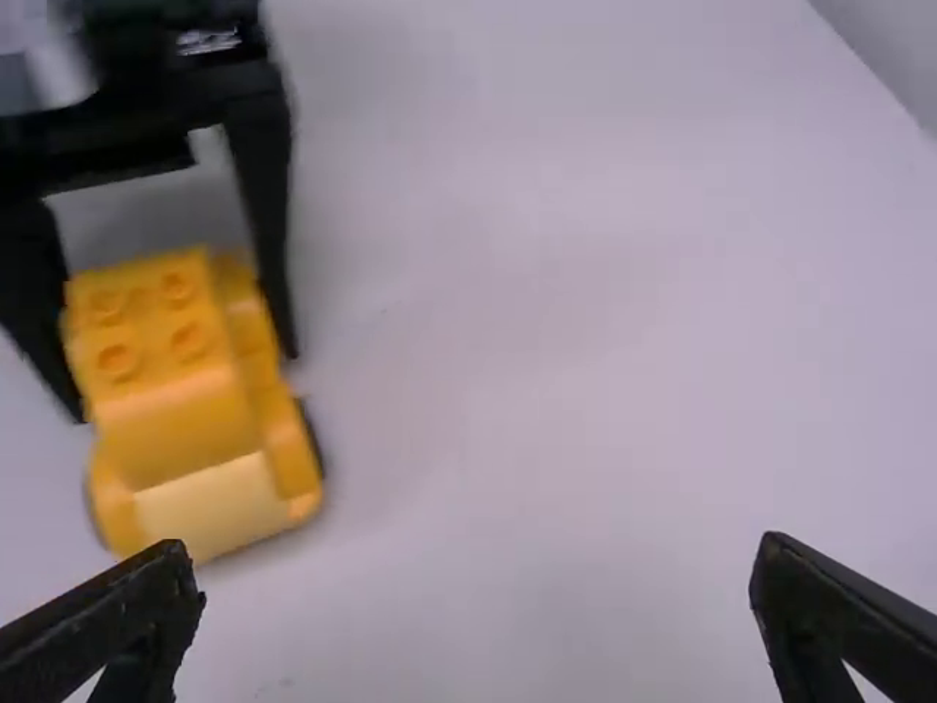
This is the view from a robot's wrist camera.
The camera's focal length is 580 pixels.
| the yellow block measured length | 8.3 cm. |
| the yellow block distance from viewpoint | 14.6 cm. |
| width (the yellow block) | 4.8 cm. |
